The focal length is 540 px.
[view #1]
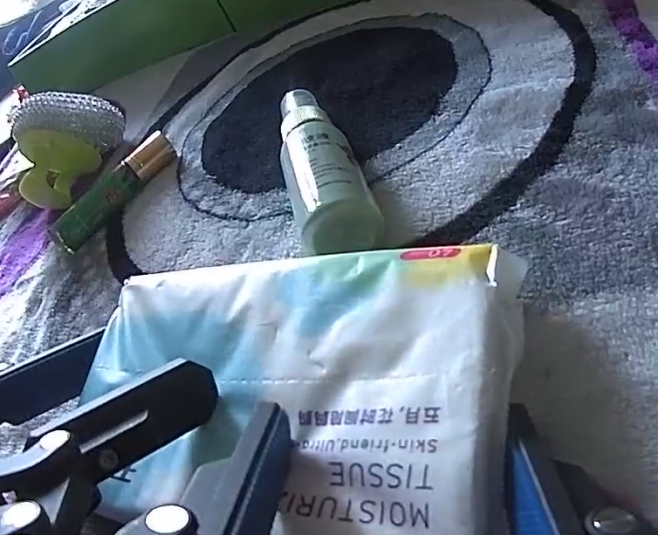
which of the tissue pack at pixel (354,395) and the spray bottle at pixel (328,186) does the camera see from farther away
spray bottle

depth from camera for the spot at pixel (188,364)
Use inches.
5

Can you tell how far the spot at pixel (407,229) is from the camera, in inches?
7

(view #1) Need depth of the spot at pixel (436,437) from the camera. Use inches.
4

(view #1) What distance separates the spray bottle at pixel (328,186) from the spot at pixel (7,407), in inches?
5

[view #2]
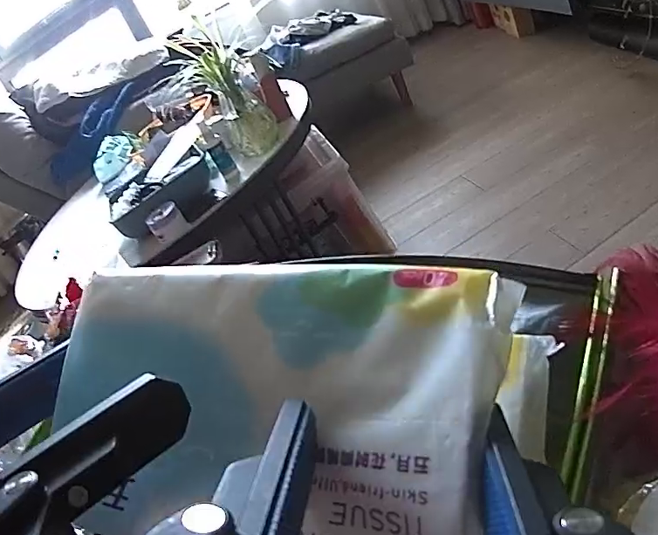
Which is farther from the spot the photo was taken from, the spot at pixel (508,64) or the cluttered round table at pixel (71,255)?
spot at pixel (508,64)

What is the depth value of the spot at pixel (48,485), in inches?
4

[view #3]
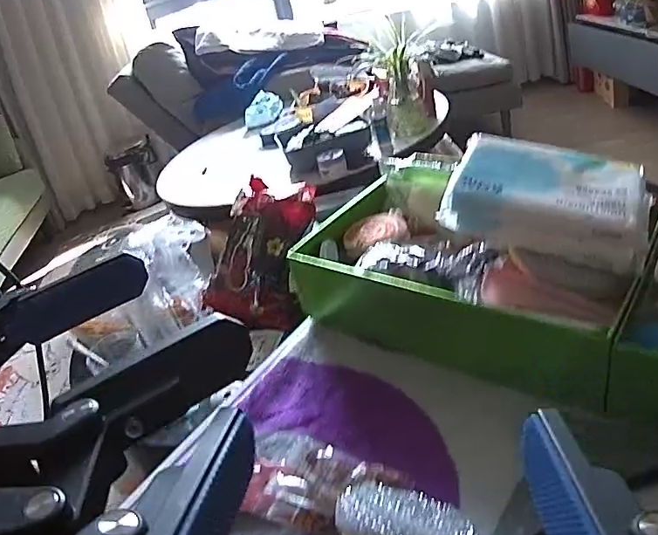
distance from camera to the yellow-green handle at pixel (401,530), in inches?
9

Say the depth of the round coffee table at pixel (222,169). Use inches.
50

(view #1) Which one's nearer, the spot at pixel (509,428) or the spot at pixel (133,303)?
spot at pixel (509,428)

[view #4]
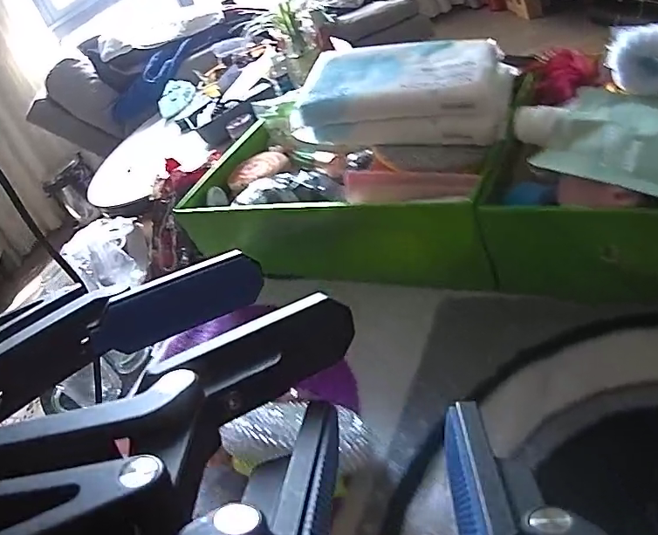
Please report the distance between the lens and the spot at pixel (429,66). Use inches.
13

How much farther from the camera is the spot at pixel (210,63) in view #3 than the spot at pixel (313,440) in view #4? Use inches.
62

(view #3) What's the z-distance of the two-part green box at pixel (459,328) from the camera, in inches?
14

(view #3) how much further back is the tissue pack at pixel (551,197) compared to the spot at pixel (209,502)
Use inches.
10

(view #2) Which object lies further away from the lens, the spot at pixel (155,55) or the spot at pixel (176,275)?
spot at pixel (155,55)

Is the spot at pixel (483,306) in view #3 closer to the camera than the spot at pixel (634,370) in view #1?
No.

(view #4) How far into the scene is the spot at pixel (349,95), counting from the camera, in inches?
14

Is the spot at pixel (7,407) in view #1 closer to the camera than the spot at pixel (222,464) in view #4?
Yes.

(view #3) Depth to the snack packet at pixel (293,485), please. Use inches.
12

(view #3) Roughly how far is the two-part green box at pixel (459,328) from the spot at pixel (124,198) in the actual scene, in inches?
95

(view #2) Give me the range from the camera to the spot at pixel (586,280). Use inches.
7

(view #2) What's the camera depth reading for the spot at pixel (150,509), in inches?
5

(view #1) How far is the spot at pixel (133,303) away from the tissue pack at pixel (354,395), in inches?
4

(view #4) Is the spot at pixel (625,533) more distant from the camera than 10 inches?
No.

